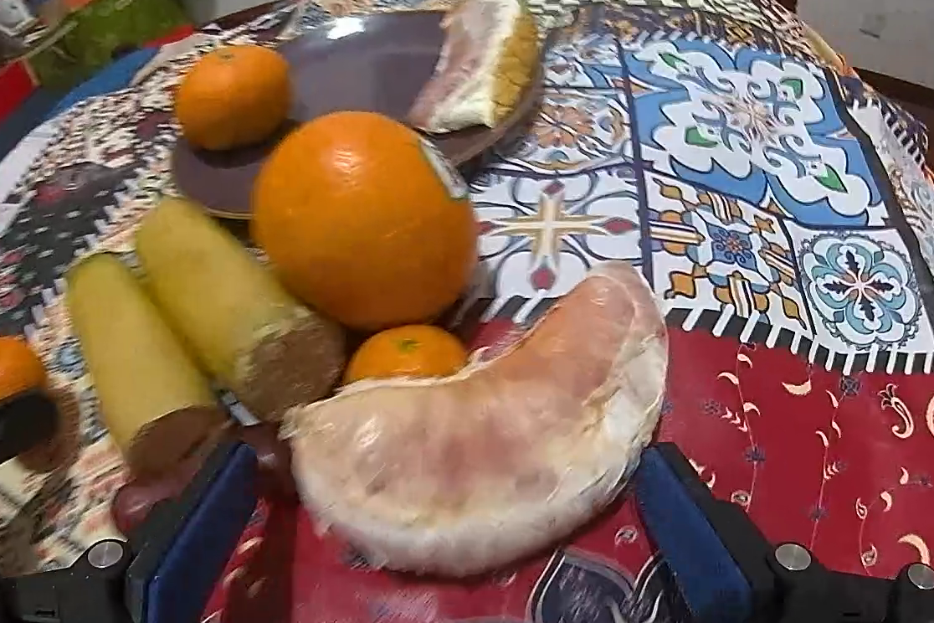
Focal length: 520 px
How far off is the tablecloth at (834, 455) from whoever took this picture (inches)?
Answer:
4.7 inches.
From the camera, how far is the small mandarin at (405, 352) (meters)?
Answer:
0.128 meters.
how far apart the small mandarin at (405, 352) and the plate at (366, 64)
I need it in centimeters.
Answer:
22.1 centimeters.
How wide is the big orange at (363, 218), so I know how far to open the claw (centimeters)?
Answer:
5.0 centimeters.
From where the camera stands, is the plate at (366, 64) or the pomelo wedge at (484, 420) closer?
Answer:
The pomelo wedge.
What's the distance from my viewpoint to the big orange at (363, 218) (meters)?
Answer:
0.122 meters.
